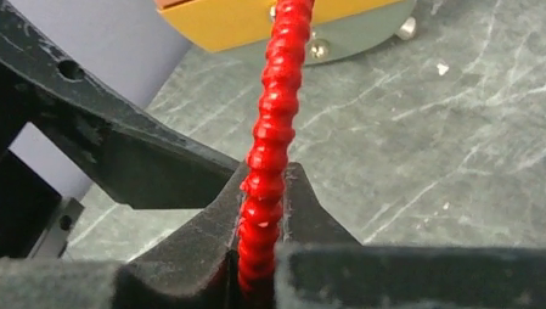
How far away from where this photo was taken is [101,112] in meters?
0.176

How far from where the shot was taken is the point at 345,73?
0.566 metres

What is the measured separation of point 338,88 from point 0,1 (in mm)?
425

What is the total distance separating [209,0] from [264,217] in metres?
0.390

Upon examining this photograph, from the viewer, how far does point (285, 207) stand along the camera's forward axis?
10.7 centimetres

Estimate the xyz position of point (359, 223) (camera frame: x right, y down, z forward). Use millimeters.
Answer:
(83, 65, 508)

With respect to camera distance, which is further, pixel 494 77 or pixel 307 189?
pixel 494 77

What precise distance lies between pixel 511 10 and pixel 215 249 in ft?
1.619

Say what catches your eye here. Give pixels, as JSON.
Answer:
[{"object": "cable shackle", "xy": [271, 97]}]

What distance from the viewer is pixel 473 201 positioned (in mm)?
459

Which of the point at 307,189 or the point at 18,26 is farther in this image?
the point at 18,26

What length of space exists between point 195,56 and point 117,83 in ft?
0.349

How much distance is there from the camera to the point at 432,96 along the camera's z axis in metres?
0.506

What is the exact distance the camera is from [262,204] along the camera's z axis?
9.9 centimetres

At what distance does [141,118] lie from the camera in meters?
0.179

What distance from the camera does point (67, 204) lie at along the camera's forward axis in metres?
0.216

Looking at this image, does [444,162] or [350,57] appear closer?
[444,162]

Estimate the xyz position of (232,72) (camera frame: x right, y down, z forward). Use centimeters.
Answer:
(-4.9, -10.3, 65.3)
